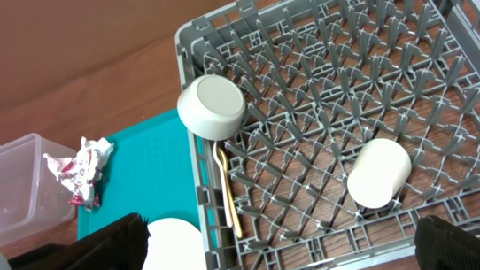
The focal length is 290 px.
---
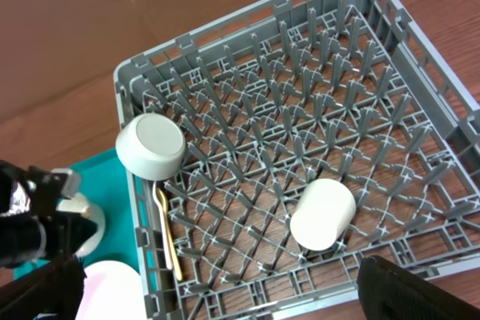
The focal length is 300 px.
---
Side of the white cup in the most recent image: right.
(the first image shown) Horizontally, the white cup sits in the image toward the right.
